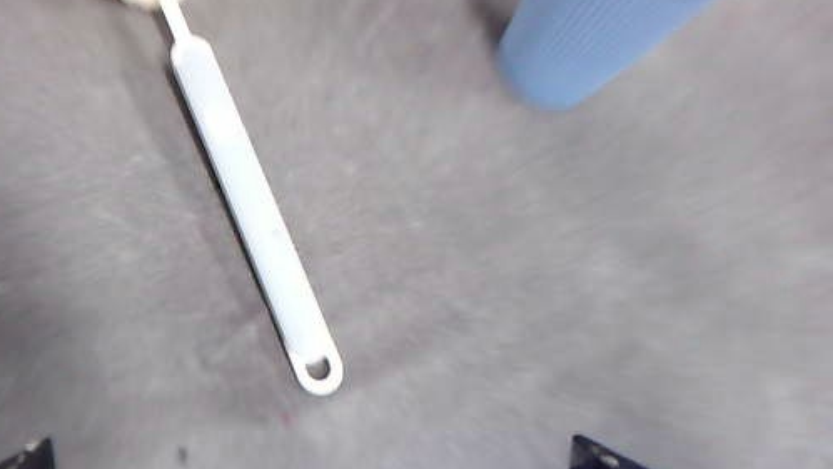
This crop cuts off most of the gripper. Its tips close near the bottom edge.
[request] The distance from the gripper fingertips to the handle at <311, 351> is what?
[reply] Approximately 17.7 cm
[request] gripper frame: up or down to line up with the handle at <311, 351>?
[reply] Down
